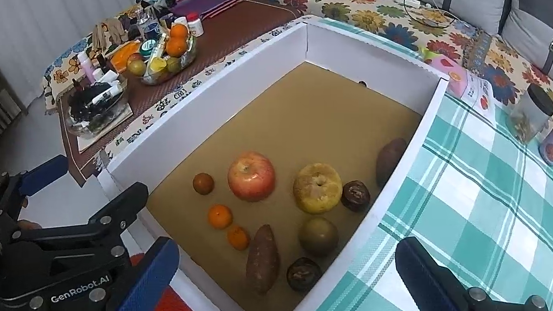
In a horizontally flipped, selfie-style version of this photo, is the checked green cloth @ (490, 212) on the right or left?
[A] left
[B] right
[A]

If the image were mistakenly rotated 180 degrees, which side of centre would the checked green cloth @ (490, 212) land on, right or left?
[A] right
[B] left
[B]

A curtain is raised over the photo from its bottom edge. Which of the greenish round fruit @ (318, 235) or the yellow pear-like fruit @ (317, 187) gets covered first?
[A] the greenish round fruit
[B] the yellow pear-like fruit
[A]

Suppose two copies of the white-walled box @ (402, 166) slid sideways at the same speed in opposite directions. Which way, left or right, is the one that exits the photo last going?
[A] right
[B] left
[B]

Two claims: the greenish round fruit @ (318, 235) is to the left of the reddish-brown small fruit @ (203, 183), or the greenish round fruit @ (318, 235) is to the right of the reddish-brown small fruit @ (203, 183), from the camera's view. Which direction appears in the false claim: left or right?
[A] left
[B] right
[A]

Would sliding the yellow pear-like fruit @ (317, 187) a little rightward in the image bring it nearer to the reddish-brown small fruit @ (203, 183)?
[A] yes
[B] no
[B]

